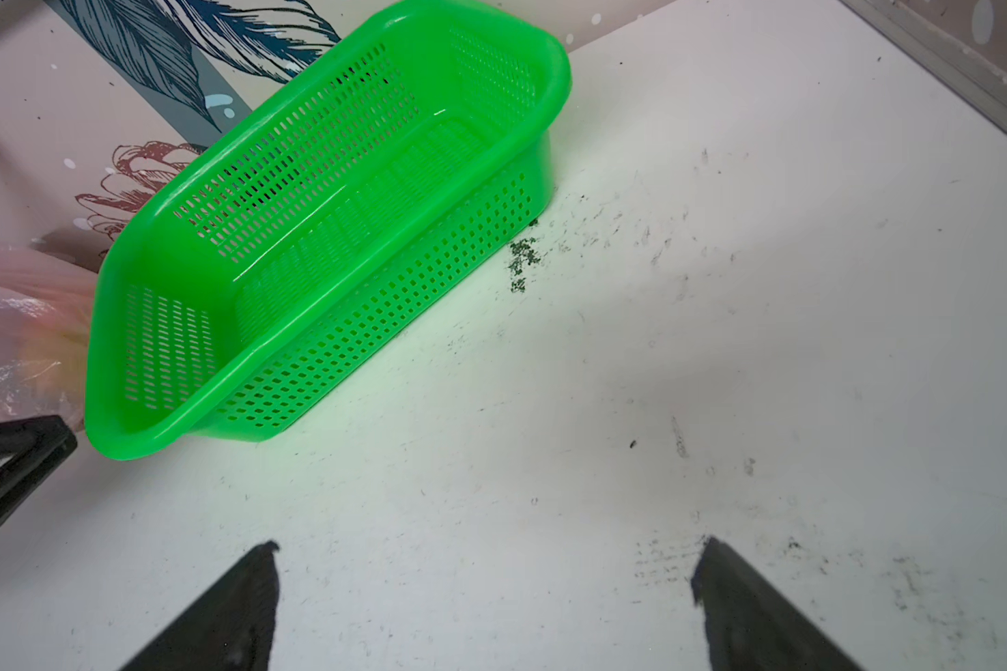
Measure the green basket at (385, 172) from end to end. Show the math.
Actual size ≈ 38.0 cm
Endpoints: (86, 424), (548, 35)
Size in the image = √((548 - 86)² + (424 - 35)²) = 604 px
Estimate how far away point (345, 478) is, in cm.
30.9
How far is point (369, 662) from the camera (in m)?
0.245
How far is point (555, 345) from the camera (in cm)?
29.8
